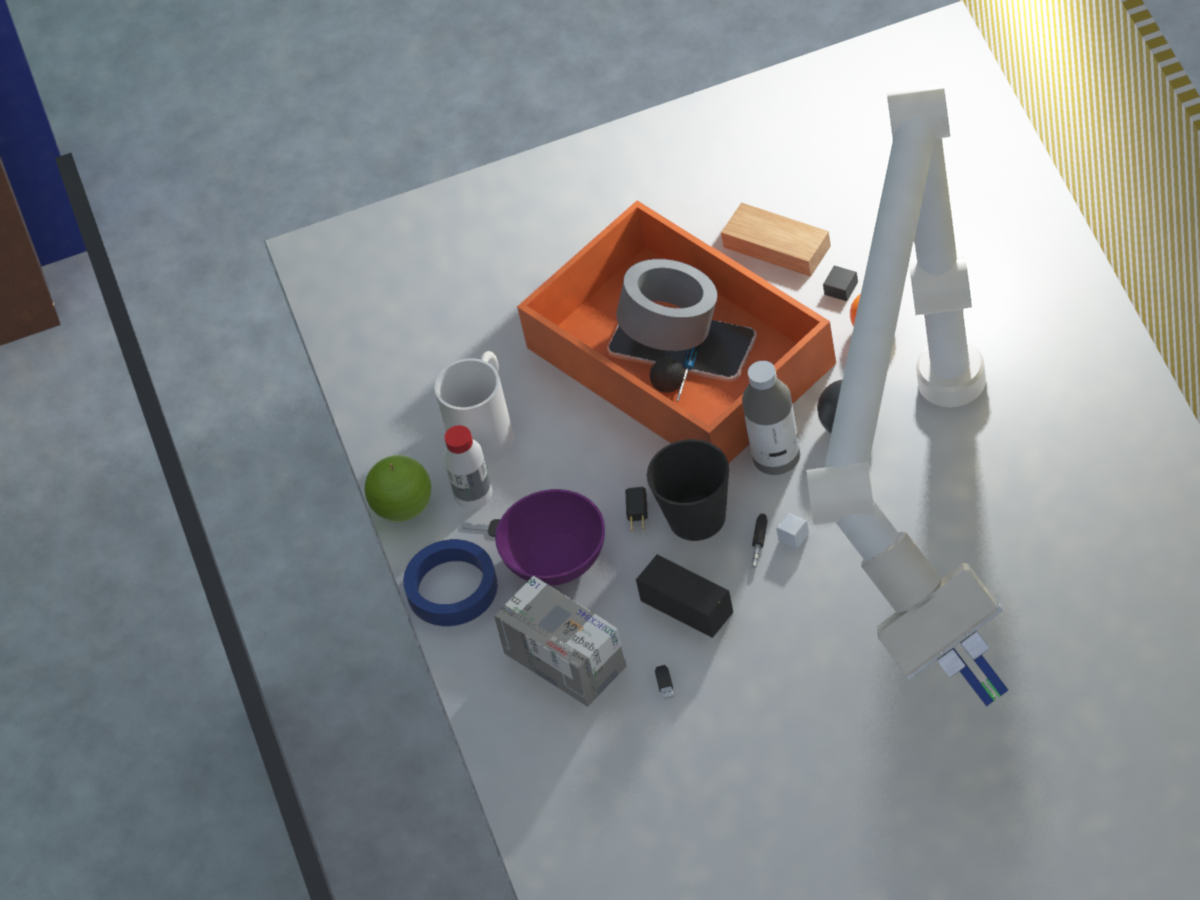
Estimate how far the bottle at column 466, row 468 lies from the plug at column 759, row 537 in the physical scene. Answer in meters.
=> It's about 0.33 m.
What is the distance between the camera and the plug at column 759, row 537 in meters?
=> The camera is 4.67 m from the plug at column 759, row 537.
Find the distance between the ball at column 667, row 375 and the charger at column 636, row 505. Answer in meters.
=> ~0.16 m
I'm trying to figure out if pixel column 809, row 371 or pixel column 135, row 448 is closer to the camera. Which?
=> The nearer one is pixel column 809, row 371.
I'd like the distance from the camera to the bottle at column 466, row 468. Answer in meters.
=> 4.71 m from the camera.
